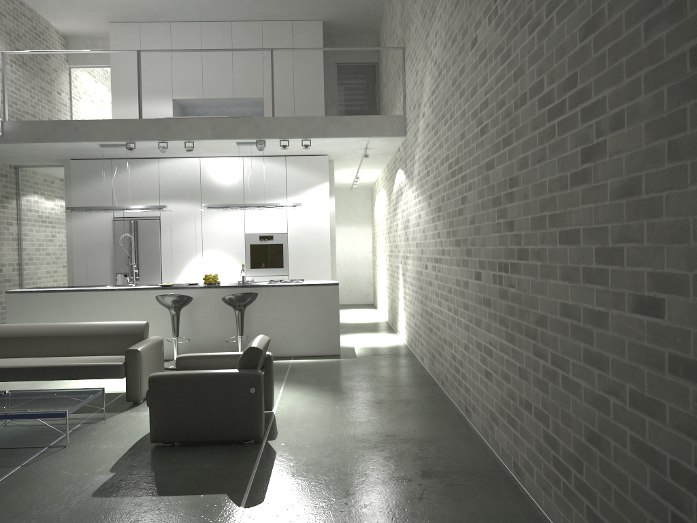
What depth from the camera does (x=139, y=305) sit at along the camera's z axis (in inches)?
315

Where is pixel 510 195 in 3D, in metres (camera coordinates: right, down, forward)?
(0.99, -0.40, 3.71)

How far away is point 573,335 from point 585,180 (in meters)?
0.72

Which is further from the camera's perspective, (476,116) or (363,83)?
(363,83)

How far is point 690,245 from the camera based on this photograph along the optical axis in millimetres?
1872

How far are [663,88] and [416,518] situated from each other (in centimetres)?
237

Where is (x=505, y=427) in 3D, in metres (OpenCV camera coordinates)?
(1.02, 1.08, 3.93)

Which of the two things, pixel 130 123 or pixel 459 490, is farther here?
pixel 130 123

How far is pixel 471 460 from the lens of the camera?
4035mm

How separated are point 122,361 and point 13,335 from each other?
1.48 meters

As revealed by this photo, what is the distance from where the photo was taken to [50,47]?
11.9 m

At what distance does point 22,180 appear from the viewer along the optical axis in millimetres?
10439

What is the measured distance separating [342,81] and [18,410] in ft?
32.8

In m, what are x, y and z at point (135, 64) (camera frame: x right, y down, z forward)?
(-4.20, -3.89, 11.91)

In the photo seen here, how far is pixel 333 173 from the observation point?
417 inches

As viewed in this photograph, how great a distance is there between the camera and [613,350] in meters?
2.40

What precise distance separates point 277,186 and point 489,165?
617cm

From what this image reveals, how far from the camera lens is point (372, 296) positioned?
1573 centimetres

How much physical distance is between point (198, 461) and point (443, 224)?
124 inches

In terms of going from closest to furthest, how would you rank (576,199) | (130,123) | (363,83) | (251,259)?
(576,199)
(130,123)
(251,259)
(363,83)

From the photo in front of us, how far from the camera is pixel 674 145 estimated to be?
1.95 metres

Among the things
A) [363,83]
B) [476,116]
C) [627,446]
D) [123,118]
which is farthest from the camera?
[363,83]
